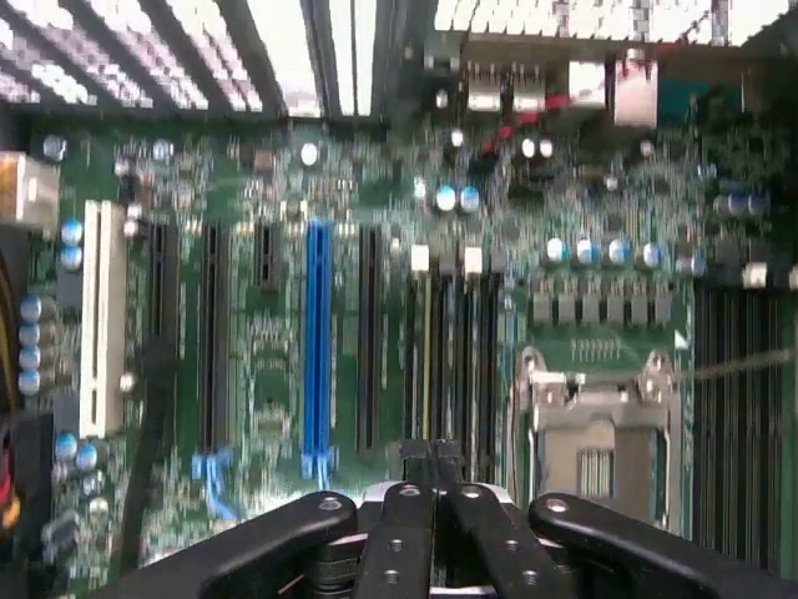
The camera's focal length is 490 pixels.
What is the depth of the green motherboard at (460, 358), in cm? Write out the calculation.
Real size ≈ 26.2 cm
Endpoints: (60, 358), (692, 358)
Size in the image = 692 - 60 = 632 px
Depth = focal length * real size / size in the image = 490 * 26.2 / 632 = 20.3 cm
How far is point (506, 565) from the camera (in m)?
0.08
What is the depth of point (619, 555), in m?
0.09
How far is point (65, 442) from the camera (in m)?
0.19
